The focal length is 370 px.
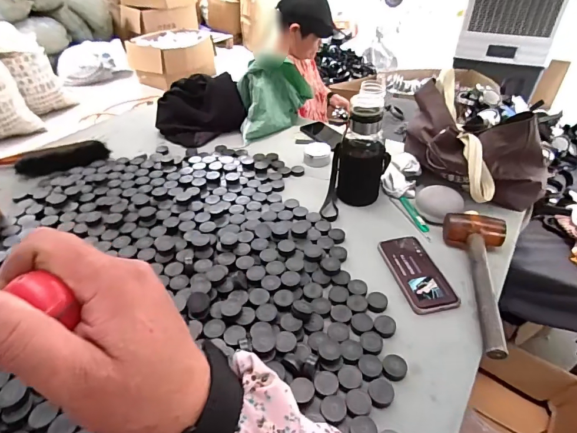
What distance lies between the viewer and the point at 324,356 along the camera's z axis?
51.1cm

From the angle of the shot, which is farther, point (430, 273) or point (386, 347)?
point (430, 273)

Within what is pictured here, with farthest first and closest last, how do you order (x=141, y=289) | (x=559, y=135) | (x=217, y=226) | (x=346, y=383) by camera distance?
(x=559, y=135) > (x=217, y=226) > (x=346, y=383) > (x=141, y=289)

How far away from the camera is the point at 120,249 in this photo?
68.4cm

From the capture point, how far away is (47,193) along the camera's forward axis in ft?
2.719

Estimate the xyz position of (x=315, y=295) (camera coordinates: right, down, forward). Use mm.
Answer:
(45, 131, 611)

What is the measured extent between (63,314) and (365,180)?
2.244 ft

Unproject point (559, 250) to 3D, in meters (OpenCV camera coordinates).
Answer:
(0.667, 0.085, 0.908)

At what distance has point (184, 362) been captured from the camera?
196mm

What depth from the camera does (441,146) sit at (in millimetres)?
746

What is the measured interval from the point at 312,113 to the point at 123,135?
71.9cm

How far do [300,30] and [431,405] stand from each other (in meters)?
1.202

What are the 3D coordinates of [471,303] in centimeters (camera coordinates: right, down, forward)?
(29.5, 14.0, 59.4)

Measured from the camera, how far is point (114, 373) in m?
0.165

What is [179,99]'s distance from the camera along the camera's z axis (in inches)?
41.21

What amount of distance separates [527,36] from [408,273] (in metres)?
2.128

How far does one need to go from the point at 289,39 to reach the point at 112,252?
0.960 metres

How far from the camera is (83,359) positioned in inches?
6.33

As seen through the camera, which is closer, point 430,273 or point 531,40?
point 430,273

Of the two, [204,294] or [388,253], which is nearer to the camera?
[204,294]

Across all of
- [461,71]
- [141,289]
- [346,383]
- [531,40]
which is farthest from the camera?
[461,71]

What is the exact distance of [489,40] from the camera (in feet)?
7.008

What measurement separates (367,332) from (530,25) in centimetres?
227.4
